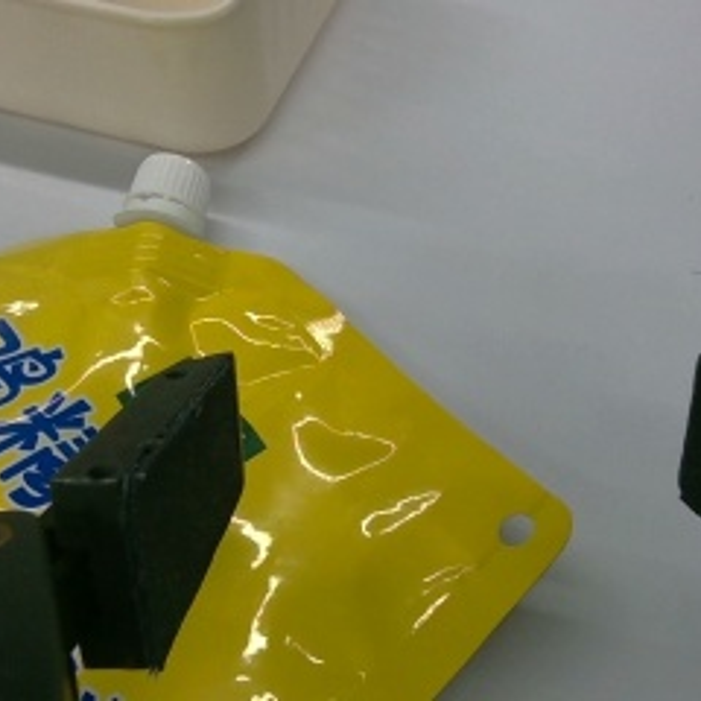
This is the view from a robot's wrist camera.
Q1. Which half of the photo could be discarded by mistake without losing the white cap at (x=170, y=191), left or right?
A1. right

Q2. If the image were rotated by two quarter turns, would the white cap at (x=170, y=191) sit on the right or left?
A2. right

